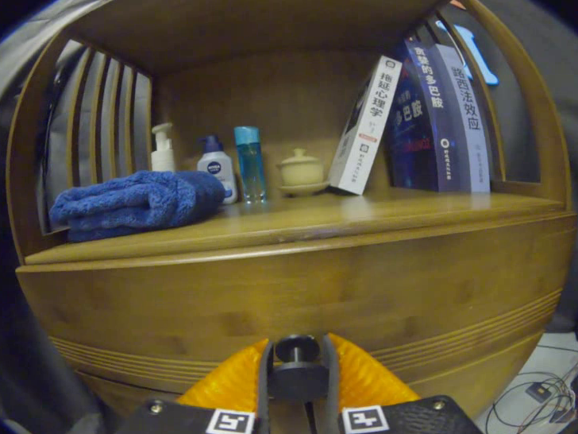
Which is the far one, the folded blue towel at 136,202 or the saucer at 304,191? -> saucer
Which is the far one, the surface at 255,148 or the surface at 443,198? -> surface at 255,148
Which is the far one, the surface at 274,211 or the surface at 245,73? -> surface at 245,73
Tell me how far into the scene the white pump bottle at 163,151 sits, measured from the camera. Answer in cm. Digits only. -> 41.7
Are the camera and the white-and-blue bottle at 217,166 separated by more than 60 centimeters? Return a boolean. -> False
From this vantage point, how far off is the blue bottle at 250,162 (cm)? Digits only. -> 41.3
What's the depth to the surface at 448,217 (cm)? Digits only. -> 14.3
